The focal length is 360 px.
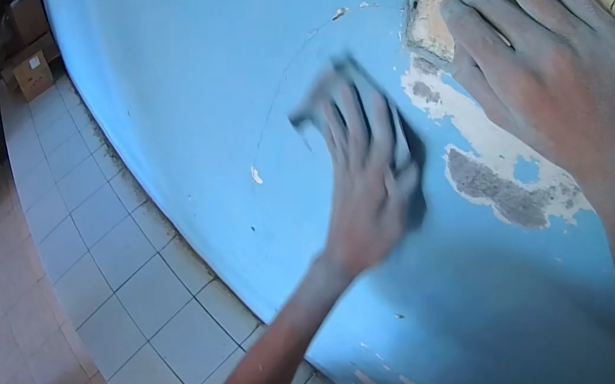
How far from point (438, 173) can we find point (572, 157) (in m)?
0.140

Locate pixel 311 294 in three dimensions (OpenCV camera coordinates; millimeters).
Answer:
(2, 95, 330)

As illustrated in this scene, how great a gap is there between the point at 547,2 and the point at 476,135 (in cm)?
12.8

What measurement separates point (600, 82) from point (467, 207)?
6.96 inches

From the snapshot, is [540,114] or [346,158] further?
[346,158]

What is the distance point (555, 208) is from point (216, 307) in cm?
150.5

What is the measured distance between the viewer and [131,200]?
1836mm

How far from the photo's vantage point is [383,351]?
0.674 m

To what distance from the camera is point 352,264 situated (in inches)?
12.61

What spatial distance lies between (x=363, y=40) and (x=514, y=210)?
0.174 meters

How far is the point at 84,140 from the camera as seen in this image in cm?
210.4

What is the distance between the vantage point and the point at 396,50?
24.0 centimetres

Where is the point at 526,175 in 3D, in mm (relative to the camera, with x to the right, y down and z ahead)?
(150, -12, 218)

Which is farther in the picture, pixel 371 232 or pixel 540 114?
pixel 371 232

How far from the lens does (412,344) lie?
546 millimetres

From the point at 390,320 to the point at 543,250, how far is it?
1.132 ft

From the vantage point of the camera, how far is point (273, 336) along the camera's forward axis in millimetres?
326

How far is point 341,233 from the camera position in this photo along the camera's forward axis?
326 millimetres

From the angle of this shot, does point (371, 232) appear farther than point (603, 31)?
Yes

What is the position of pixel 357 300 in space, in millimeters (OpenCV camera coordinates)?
(80, 182, 585)

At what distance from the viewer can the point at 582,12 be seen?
0.112 metres
